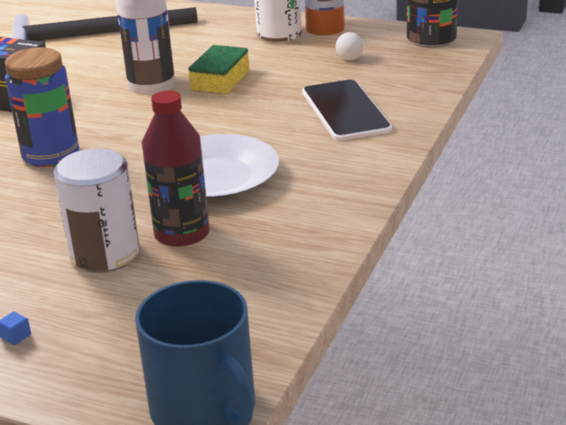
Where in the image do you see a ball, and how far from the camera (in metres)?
(349, 46), 1.507 metres

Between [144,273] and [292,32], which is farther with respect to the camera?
[292,32]

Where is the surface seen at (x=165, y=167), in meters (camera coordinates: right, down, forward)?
(-0.119, -0.046, 1.083)

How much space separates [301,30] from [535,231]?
1196mm

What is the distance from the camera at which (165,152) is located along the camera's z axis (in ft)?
3.524

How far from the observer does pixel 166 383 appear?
2.792 feet

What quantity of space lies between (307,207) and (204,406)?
377 millimetres

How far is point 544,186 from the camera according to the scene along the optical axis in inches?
110.78

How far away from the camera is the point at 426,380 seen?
2.172 meters

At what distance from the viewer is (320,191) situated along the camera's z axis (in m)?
1.216

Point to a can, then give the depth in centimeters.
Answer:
(97, 210), 105.4 centimeters

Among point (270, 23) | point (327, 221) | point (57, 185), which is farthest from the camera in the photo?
point (270, 23)

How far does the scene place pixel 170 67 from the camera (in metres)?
1.469

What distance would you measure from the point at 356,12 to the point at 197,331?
3188mm

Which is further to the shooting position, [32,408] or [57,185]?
[57,185]

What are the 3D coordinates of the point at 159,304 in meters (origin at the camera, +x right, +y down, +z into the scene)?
(-0.104, 0.078, 0.898)

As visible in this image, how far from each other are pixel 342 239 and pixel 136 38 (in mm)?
474

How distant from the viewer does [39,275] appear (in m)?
1.098

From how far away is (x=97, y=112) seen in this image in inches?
56.14
